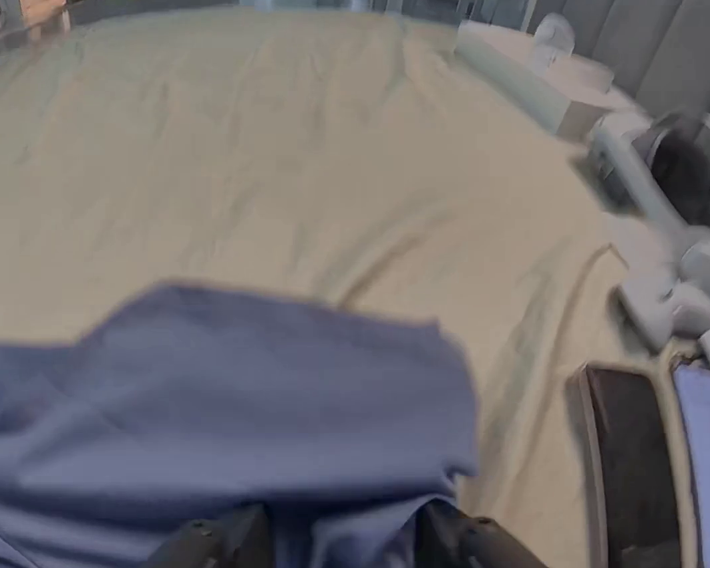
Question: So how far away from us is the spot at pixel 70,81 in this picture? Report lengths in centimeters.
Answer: 41.2 centimeters

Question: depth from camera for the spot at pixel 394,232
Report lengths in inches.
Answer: 10.5 inches

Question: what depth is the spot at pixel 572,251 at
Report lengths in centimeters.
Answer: 29.7 centimeters

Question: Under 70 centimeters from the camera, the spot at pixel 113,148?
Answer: Yep

